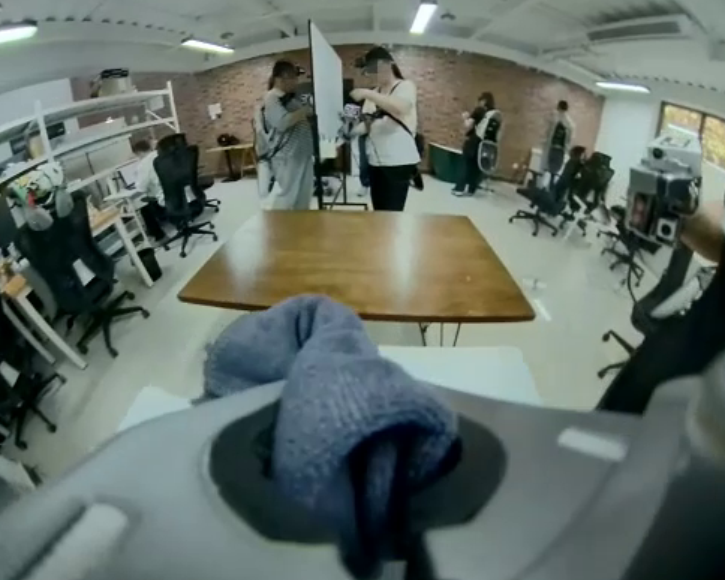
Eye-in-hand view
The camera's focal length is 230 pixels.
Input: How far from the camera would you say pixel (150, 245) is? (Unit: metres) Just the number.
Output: 1.77
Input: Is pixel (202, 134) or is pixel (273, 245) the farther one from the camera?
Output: pixel (202, 134)
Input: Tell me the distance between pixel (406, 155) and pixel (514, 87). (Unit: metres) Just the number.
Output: 4.00
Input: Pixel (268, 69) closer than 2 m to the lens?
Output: no
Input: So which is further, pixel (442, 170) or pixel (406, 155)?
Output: pixel (442, 170)
